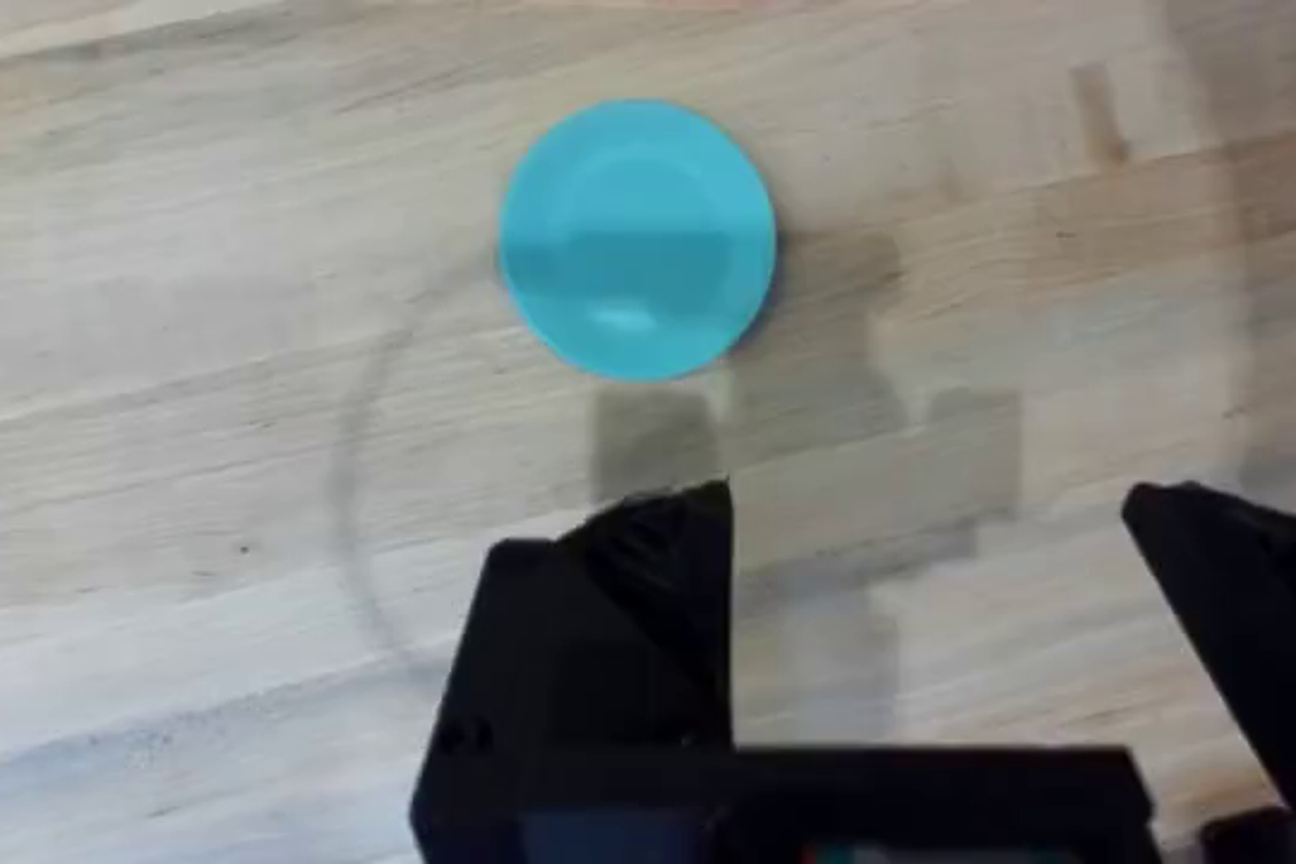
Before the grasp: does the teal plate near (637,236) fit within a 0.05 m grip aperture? no
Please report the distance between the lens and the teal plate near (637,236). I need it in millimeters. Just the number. 370
